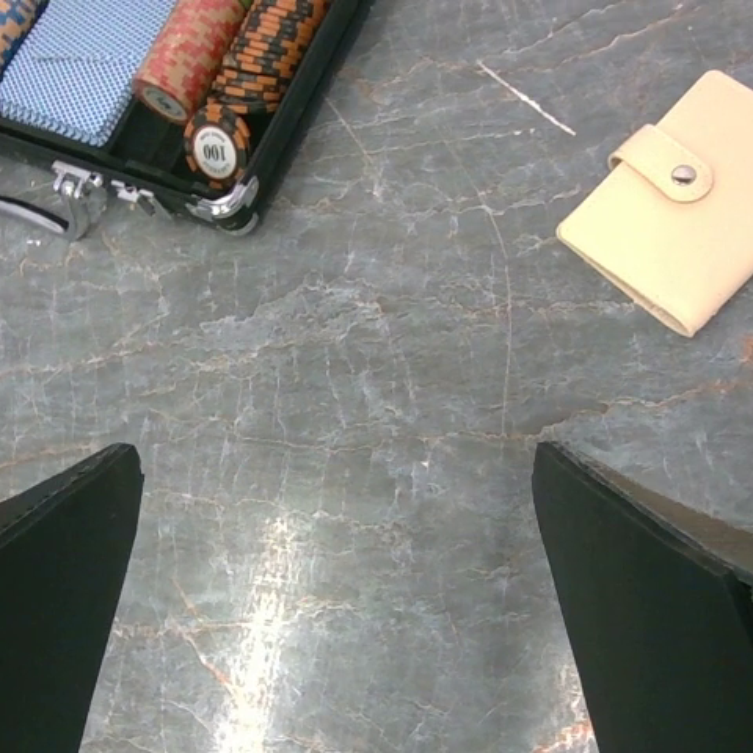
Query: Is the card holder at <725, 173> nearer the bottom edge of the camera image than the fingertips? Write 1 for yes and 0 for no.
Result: 0.
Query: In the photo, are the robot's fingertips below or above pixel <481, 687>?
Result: Above.
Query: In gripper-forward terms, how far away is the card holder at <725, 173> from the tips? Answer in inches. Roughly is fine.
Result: 7 in.
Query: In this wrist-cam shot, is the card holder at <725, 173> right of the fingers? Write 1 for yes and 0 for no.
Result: 1
